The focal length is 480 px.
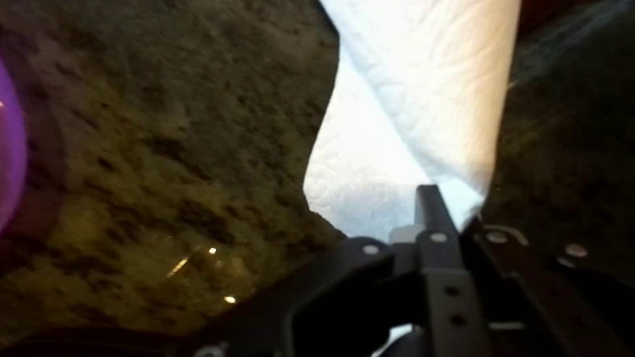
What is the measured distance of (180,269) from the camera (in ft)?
0.98

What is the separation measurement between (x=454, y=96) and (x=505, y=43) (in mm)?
24

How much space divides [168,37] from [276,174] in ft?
0.30

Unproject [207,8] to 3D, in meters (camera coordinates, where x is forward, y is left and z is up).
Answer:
(0.244, 0.055, 0.085)

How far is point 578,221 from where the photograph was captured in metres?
0.26

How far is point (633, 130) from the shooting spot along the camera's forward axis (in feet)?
0.78

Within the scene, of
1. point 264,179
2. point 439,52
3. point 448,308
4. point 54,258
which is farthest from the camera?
point 54,258

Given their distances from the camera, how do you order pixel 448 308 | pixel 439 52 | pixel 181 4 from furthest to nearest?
pixel 181 4, pixel 439 52, pixel 448 308

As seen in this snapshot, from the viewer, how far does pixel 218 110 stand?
26.1 cm

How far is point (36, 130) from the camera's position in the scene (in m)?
0.28

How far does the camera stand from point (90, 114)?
271mm

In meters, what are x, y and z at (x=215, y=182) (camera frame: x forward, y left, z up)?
(0.276, 0.057, -0.002)

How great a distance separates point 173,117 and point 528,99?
0.614 feet

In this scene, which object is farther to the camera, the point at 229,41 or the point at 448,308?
the point at 229,41

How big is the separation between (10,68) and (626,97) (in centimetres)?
32.1

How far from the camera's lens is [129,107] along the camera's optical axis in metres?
0.27

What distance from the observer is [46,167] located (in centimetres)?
28.6

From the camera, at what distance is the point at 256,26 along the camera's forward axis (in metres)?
0.24

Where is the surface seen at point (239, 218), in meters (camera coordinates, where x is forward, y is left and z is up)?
(0.282, 0.045, -0.023)

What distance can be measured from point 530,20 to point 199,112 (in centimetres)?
17.6

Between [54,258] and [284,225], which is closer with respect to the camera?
[284,225]

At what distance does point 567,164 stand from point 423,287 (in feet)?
0.61
